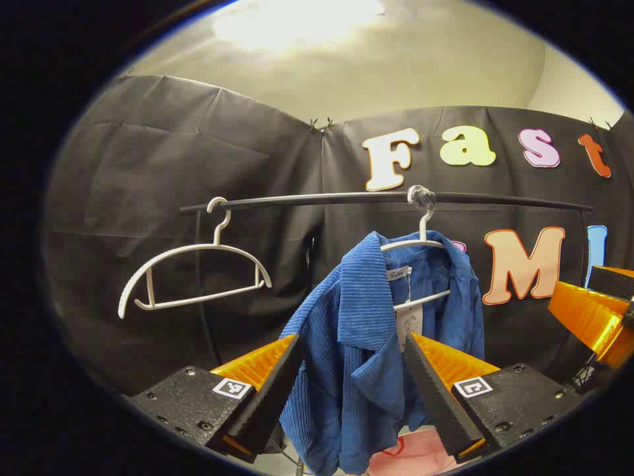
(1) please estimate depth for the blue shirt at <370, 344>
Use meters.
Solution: Approximately 0.153 metres.
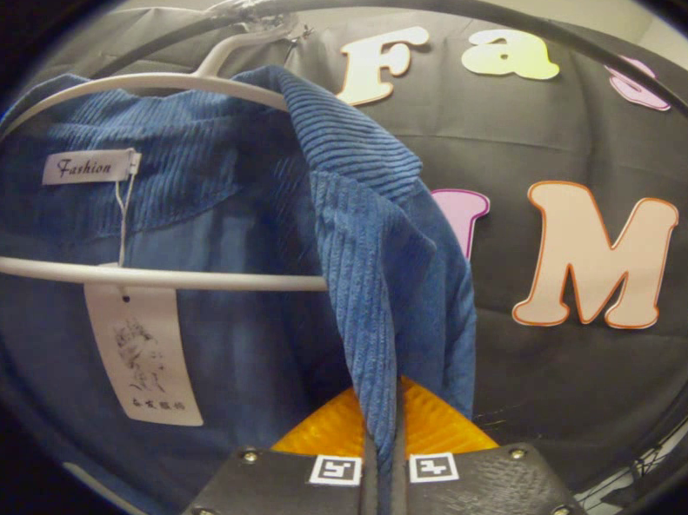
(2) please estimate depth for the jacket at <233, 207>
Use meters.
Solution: Approximately 0.108 metres.
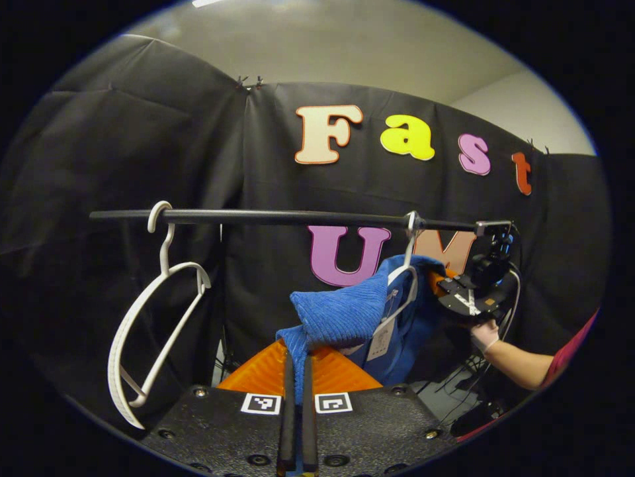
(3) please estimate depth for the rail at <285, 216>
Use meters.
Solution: Approximately 0.218 metres.
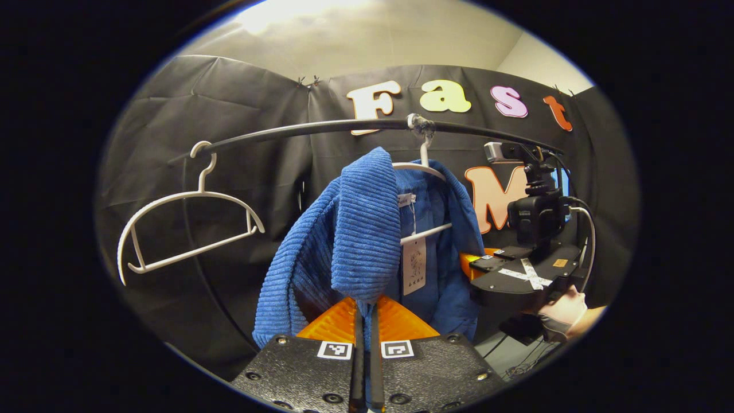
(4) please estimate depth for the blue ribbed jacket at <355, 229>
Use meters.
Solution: Approximately 0.110 metres.
